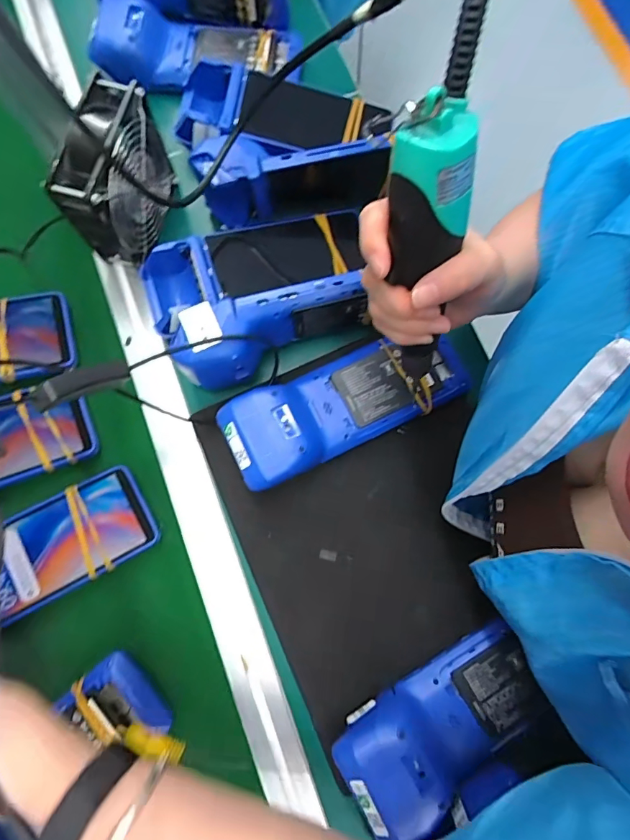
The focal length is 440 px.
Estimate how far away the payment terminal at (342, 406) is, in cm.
39.5
